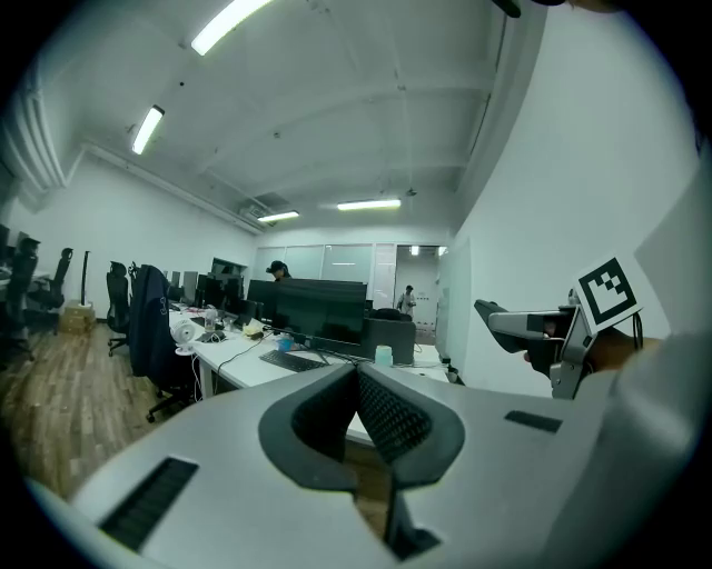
Please compare the surface at (452, 199) and the keyboard at (292, 360) and say which is nearer to the camera.
Answer: keyboard at (292, 360)
does the camera sit more than 450 cm from the surface at (275, 141)
Answer: No
Can you tell if the surface at (229, 191) is closer to the camera than the surface at (468, 190)?
Answer: No
Work out how far the surface at (448, 152) is from the camera's viewpoint. [cm]
Answer: 273
How far does the surface at (397, 306) lie from the point of view of this shot in cm?
Answer: 406
How far does the surface at (408, 237) lie from the point of view of this shot in cm?
Answer: 418
